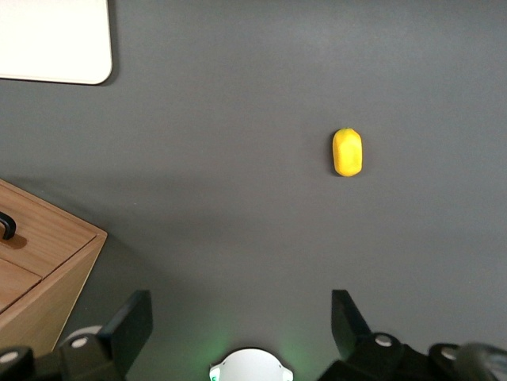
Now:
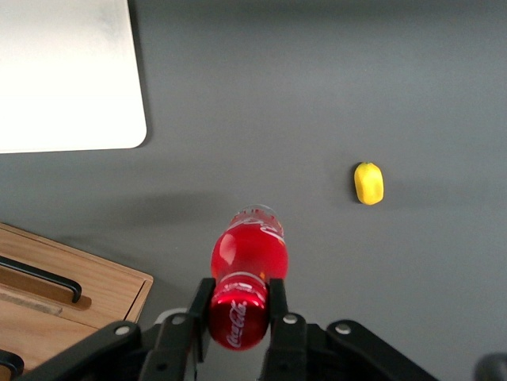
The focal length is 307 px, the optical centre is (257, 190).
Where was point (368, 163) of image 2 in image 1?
[348, 128]
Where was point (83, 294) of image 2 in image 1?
[19, 233]
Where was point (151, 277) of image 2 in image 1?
[105, 233]
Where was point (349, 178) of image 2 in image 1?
[327, 145]
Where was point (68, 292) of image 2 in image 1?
[2, 228]
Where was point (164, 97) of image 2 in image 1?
[133, 32]
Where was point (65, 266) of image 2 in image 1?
[8, 205]
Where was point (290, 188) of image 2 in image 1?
[262, 150]
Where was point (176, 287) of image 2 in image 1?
[131, 248]
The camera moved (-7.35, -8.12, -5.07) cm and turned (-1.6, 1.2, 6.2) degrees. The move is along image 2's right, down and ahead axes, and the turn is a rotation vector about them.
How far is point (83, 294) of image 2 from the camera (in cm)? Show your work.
Match in image 1: (19, 233)
Lens distortion: small
Without the rotation = (19, 233) rotated by (1.6, -1.2, -6.2) degrees = (15, 251)
Shift in x = 15 − 83 = -68 px
Pixels from centre = 15 − 257 = -242 px
Depth = (focal length × move right − pixels from centre × move ahead) / shift = (307 × (-7.35) − (-242) × (-5.07)) / (-68) = (-2256.45 − 1226.94) / (-68) = -3483.39 / (-68) = 51.2 cm
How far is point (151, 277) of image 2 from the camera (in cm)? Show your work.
Match in image 1: (105, 233)
Lens distortion: small
Without the rotation = (105, 233) rotated by (1.6, -1.2, -6.2) degrees = (103, 241)
Shift in x = 103 − 151 = -48 px
Pixels from centre = 103 − 257 = -154 px
Depth = (focal length × move right − pixels from centre × move ahead) / shift = (307 × (-7.35) − (-154) × (-5.07)) / (-48) = (-2256.45 − 780.78) / (-48) = -3037.23 / (-48) = 63.3 cm
